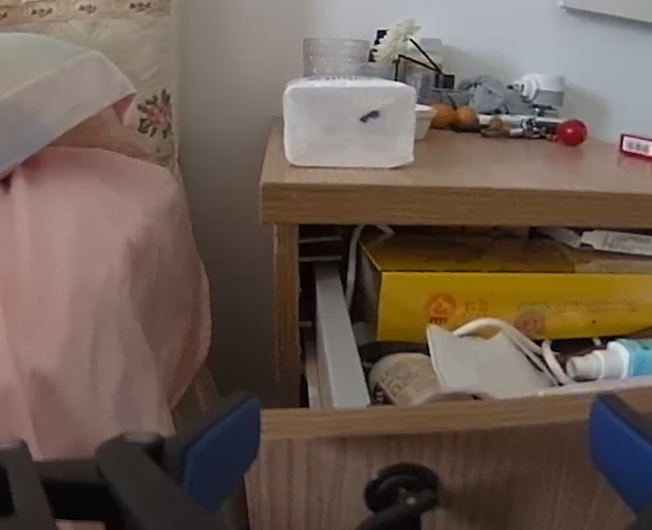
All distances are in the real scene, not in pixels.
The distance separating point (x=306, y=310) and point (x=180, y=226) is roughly eight inches.
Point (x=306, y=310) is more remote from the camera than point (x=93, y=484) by fourteen inches.
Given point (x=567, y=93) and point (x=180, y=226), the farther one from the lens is point (x=567, y=93).
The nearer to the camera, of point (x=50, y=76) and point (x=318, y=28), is point (x=50, y=76).
